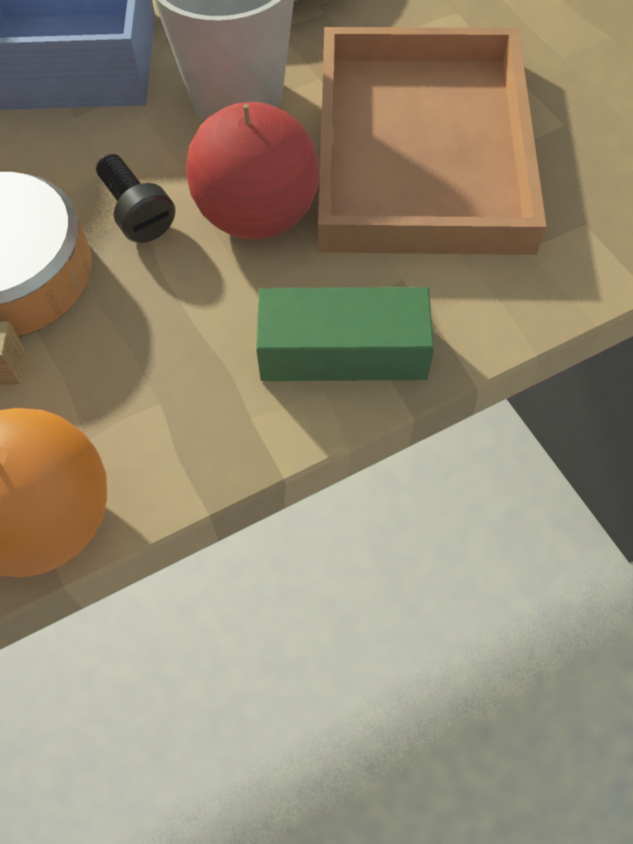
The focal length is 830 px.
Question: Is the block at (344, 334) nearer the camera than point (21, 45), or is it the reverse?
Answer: I'd say the block at (344, 334).

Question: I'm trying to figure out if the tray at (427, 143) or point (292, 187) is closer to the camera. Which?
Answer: Point (292, 187).

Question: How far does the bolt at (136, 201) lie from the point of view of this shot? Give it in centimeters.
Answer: Close to 41.2 centimeters.

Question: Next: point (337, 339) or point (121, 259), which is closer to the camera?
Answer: point (337, 339)

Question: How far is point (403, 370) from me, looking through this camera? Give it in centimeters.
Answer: I'd estimate 38.7 centimeters.

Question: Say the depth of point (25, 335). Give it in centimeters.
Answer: The camera is 41.0 centimeters from point (25, 335).

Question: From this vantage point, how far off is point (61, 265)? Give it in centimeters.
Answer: Depth: 39.1 centimeters.

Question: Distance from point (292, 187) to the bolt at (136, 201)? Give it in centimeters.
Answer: Estimated: 8.0 centimeters.

